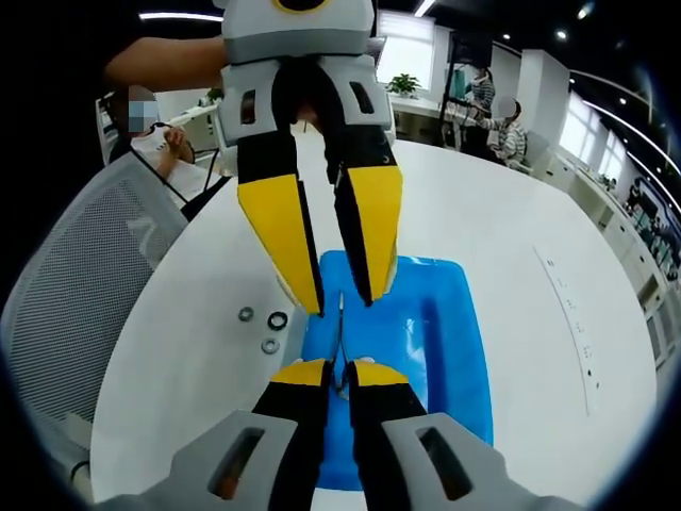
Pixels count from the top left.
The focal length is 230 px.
Distance of the spot at pixel column 403, row 86 from the lens? A rough figure will do. Answer in a sentence. Answer: It's roughly 2141 millimetres from the lens.
Distance of the container near column 447, row 351 from the lens? A rough figure will do. Answer in a sentence. Answer: It's roughly 163 millimetres from the lens.
Distance of the spot at pixel column 385, row 381 from the lens? A rough figure will do. Answer in a sentence. Answer: It's roughly 83 millimetres from the lens.
Distance of the spot at pixel column 243, row 84 from the lens? A rough figure will do. Answer in a sentence. Answer: It's roughly 74 millimetres from the lens.
Distance of the spot at pixel column 441, row 188 from the lens? A rough figure will do. Answer in a sentence. Answer: It's roughly 387 millimetres from the lens.
